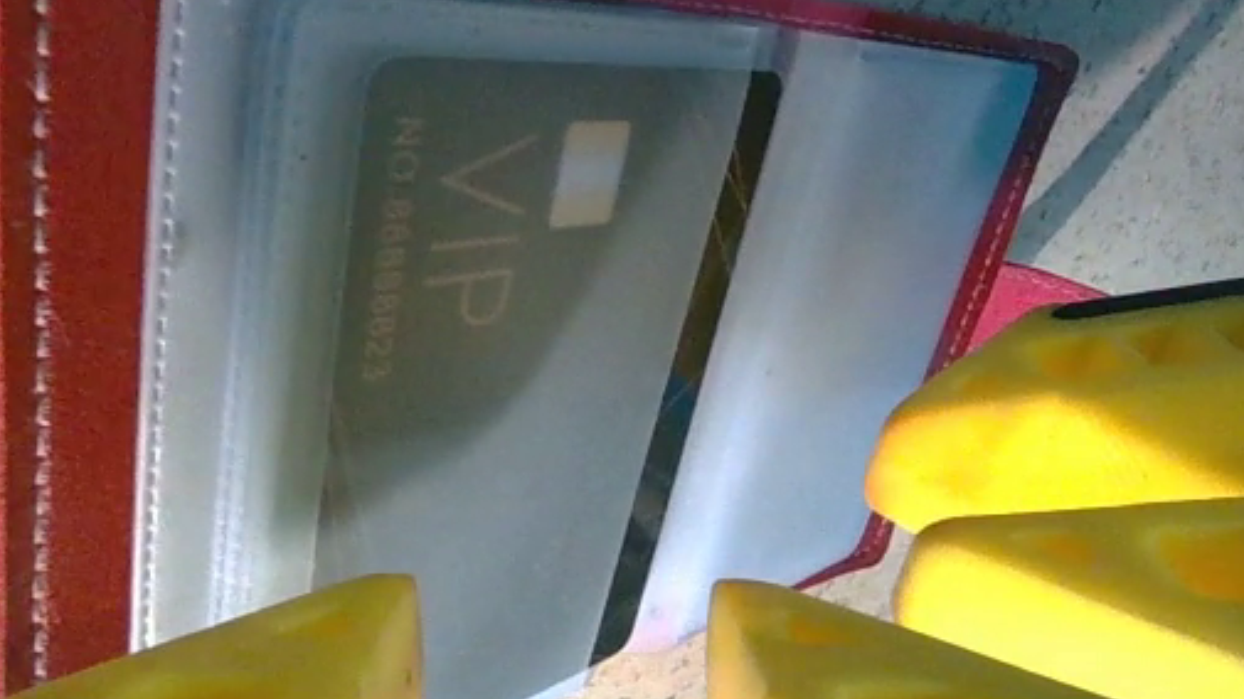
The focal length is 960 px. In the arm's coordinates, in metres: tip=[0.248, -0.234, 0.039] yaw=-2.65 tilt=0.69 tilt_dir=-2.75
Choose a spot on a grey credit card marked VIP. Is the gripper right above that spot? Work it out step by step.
Grey credit card marked VIP: at (503, 328)
Spot straight below the gripper: (462, 527)
Offset right in the picture ≈ 0.006 m
Offset up in the picture ≈ 0.023 m
Picture right, in the arm's axes = (cos(yaw), sin(yaw)) = (cos(-2.65), sin(-2.65)) = (-0.882, -0.472)
Picture up, in the arm's axes = (-sin(yaw), cos(yaw)) = (0.472, -0.882)
Move = offset right × picture right + offset up × picture up = 0.006 × (-0.882, -0.472) + 0.023 × (0.472, -0.882) = (0.006, -0.023) m
Target = tip + move = (0.248, -0.234) + (0.006, -0.023) = (0.254, -0.257) m
Distance to move = √(0.006² + (-0.023)²) = 0.024 m
Lined up (within 0.02 m)? 0.024 ≥ 0.02, so no
